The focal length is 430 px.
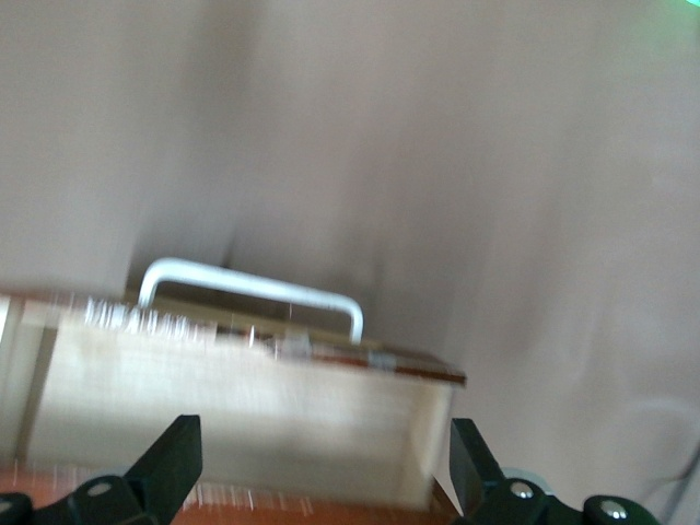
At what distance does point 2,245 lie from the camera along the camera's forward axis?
42.3 centimetres

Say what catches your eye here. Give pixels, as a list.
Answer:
- handle (253, 289)

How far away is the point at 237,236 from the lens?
46.4 centimetres

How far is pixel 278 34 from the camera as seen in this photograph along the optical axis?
1.529ft

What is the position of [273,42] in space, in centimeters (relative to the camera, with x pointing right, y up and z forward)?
(-8.8, 24.9, 46.6)

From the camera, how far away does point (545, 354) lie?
0.536 m

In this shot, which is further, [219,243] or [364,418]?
[219,243]

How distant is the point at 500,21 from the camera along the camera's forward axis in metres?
0.513

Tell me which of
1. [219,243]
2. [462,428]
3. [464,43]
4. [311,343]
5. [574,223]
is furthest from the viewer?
[574,223]

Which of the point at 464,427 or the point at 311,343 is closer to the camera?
the point at 464,427

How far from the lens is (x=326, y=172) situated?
18.89 inches

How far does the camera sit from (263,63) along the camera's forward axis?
18.27 inches

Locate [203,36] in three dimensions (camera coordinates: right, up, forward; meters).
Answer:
(-0.161, 0.248, 0.452)

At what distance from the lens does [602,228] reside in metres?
0.546

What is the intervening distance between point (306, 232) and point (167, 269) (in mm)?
150

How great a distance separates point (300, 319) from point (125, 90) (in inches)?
12.02

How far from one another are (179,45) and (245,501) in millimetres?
441

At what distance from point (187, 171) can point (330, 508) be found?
1.162ft
